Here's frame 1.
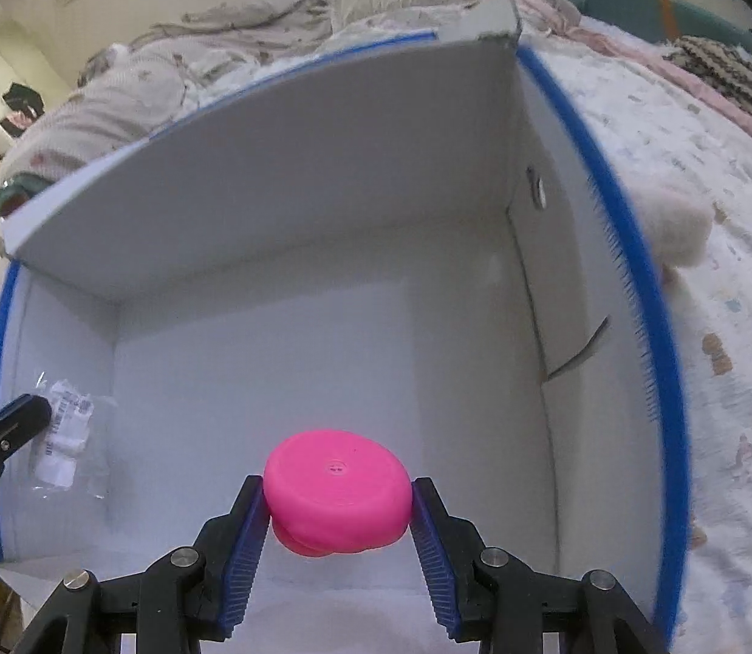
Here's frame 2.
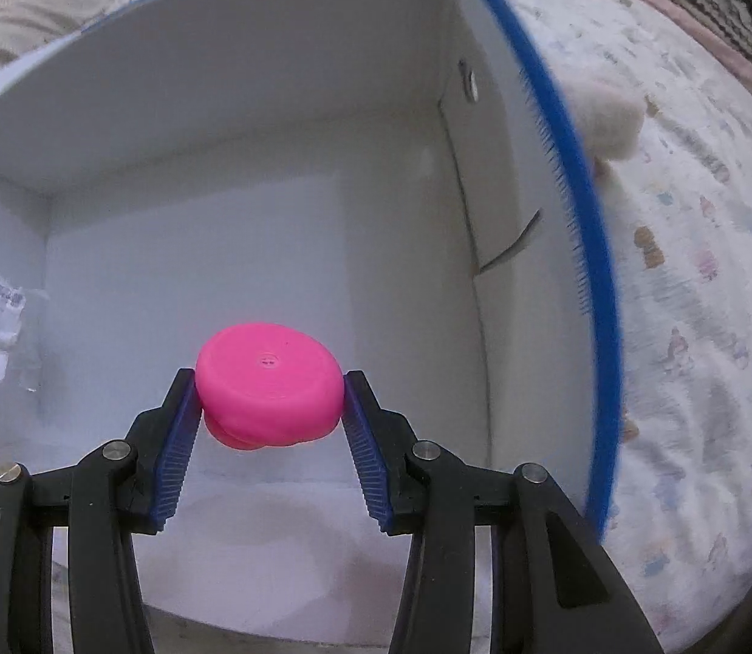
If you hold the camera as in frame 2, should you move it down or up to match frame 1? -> up
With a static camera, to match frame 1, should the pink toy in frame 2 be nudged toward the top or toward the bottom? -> toward the bottom
